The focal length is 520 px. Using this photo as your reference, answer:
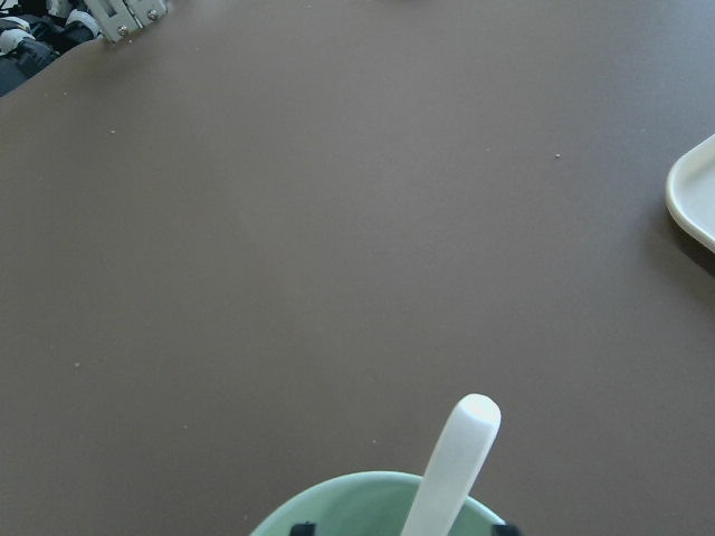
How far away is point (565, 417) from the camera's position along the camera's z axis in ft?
0.800

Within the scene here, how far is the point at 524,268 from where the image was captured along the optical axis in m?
0.288

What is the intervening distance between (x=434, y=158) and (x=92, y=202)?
0.269 meters

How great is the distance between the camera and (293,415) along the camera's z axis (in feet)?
0.911

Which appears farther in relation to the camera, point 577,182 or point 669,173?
point 577,182

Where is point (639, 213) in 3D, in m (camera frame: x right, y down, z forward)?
(0.156, -0.029, 0.287)

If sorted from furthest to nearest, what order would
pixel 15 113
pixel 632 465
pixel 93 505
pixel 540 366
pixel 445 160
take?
1. pixel 15 113
2. pixel 445 160
3. pixel 93 505
4. pixel 540 366
5. pixel 632 465

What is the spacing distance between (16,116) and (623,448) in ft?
1.884

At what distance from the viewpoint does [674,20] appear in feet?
1.158

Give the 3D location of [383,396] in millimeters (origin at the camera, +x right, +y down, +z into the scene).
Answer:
(13, 68, 271)

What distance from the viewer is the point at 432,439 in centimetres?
25.4

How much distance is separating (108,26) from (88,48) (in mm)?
47

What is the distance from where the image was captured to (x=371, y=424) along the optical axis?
265 mm

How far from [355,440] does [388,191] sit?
6.27 inches

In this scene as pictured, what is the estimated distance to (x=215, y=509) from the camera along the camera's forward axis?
0.263 metres

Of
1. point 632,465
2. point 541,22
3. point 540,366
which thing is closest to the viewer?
point 632,465

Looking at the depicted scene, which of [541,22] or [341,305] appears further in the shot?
[541,22]

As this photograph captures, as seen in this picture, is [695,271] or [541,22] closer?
[695,271]

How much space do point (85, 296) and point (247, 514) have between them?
197 millimetres

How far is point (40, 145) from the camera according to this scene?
466mm

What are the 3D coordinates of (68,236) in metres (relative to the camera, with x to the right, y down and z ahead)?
(-0.222, -0.023, 0.394)

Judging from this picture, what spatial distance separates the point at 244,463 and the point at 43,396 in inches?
5.91

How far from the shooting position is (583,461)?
0.233m
